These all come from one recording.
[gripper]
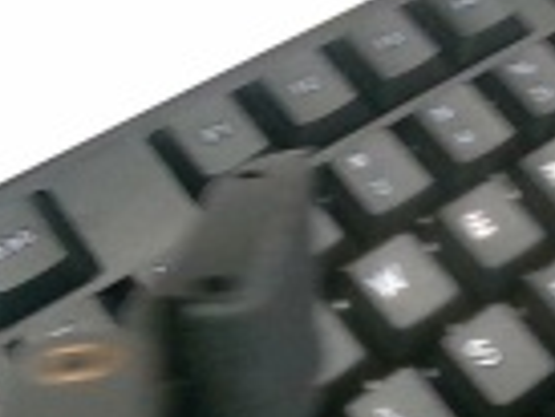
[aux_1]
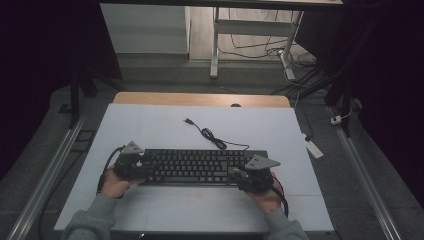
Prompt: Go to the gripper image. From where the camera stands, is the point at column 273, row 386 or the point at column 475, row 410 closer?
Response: The point at column 273, row 386

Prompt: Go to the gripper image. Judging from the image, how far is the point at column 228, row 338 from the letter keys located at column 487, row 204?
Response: ~80mm

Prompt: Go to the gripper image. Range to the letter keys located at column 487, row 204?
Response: ~148mm

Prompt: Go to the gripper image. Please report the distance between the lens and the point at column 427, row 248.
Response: ~148mm

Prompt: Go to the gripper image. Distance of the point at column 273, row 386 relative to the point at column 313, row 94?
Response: ~85mm

